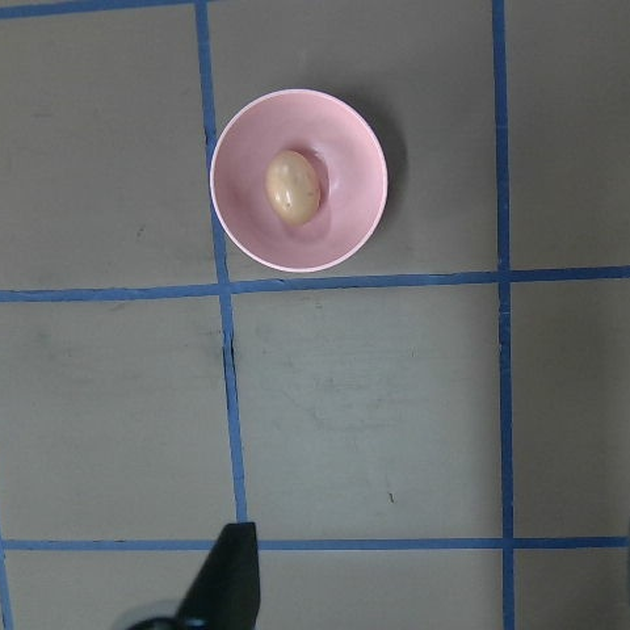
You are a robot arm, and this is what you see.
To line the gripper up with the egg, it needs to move 89 mm left.
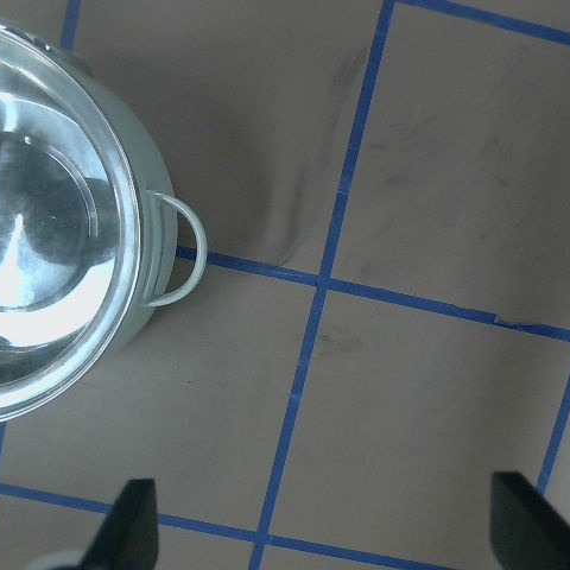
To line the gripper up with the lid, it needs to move 195 mm left.
